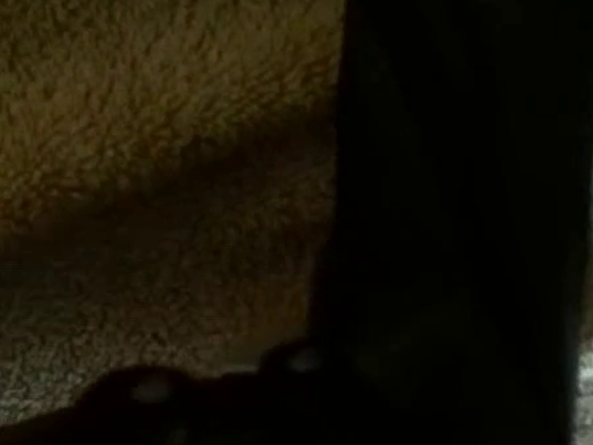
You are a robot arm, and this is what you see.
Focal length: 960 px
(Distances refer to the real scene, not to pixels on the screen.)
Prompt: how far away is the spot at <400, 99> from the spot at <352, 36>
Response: About 1.8cm

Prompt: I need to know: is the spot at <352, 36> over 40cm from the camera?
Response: No

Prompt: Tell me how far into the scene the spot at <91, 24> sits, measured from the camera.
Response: About 21.3cm

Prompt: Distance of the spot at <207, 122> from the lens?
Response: About 22.6cm

